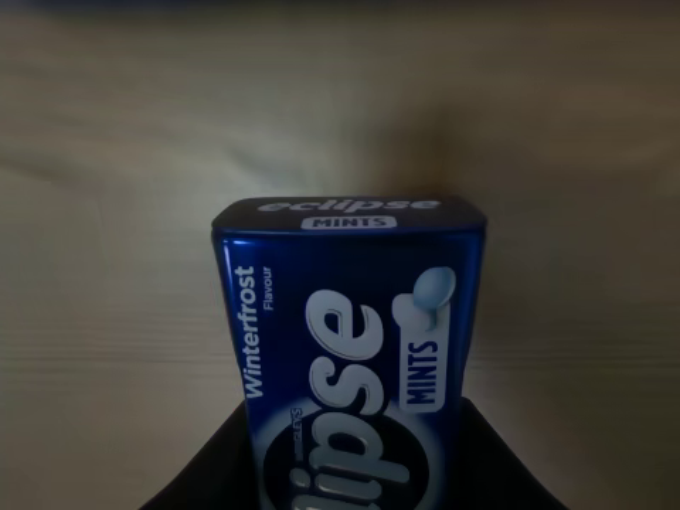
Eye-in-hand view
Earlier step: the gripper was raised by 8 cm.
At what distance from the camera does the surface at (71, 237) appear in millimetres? 203 mm
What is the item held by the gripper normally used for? It is used to hold mints that people eat to freshen their breath.
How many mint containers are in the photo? Just one.
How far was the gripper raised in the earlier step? 8 cm.
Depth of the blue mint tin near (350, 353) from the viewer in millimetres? 66 mm
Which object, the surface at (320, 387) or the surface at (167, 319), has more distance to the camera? the surface at (167, 319)
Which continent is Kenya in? Africa.
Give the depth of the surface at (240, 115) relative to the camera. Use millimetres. 190 mm
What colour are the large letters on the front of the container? The large letters are white or silvery grey.
